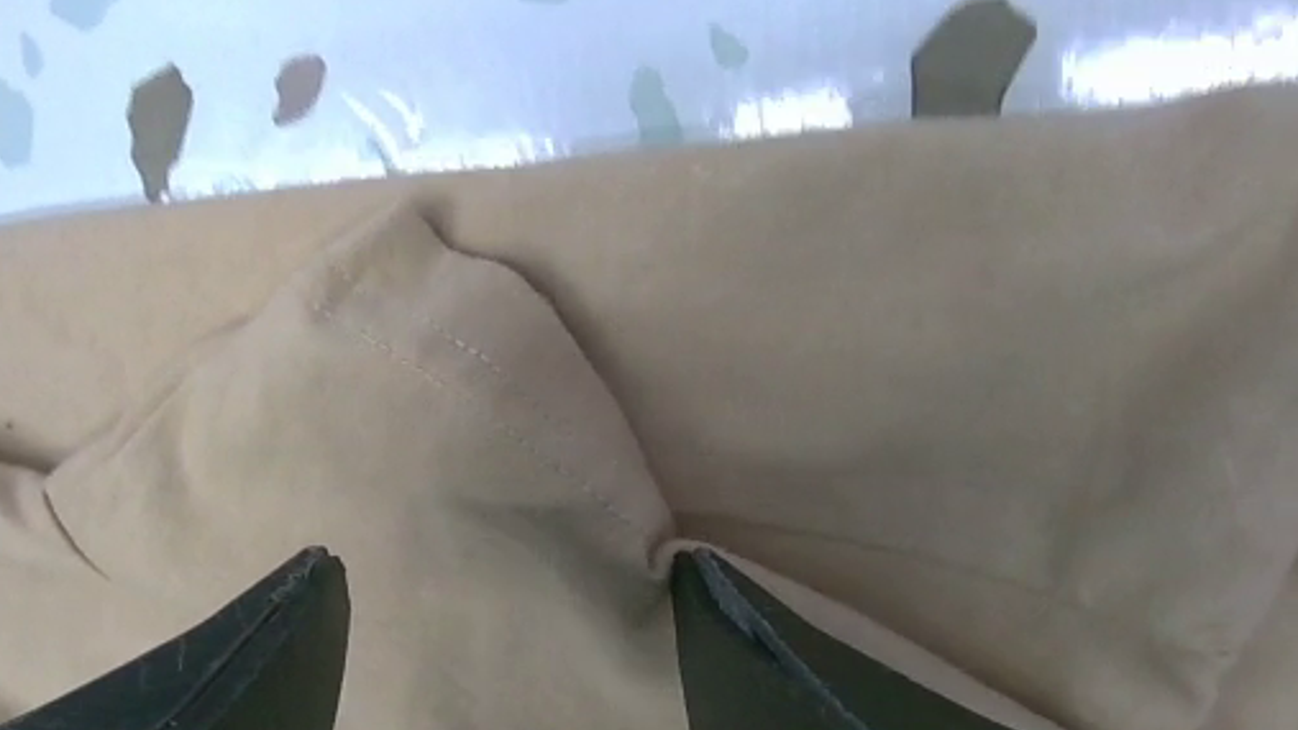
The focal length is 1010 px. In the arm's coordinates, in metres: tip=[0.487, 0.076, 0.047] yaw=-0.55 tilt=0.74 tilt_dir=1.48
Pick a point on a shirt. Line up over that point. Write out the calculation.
Shirt: pixel (444, 462)
Spot straight below the gripper: (547, 538)
Offset right in the picture ≈ -0.017 m
Offset up in the picture ≈ 0.012 m
Picture right, in the arm's axes = (cos(yaw), sin(yaw)) = (cos(-0.55), sin(-0.55)) = (0.853, -0.523)
Picture up, in the arm's axes = (-sin(yaw), cos(yaw)) = (0.523, 0.853)
Move = offset right · picture right + offset up · picture up = -0.017 · (0.853, -0.523) + 0.012 · (0.523, 0.853) = (-0.008, 0.019) m
Target = tip + move = (0.487, 0.076) + (-0.008, 0.019) = (0.479, 0.095) m
Distance to move = √((-0.008)² + 0.019²) = 0.021 m
Lined up before the move (within 0.02 m)? 0.021 ≥ 0.02, so no
